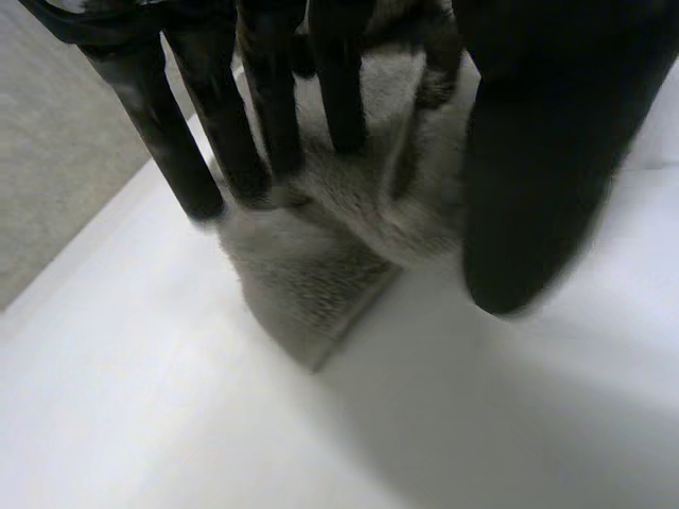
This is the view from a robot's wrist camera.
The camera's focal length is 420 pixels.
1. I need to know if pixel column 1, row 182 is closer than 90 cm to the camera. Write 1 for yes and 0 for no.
1
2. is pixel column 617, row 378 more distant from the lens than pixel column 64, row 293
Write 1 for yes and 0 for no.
0
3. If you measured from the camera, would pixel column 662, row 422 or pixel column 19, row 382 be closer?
Pixel column 662, row 422
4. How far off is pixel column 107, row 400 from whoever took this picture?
About 25.9 cm
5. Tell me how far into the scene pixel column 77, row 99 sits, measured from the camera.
About 59.5 cm
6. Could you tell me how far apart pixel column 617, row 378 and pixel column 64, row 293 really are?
About 50.4 cm
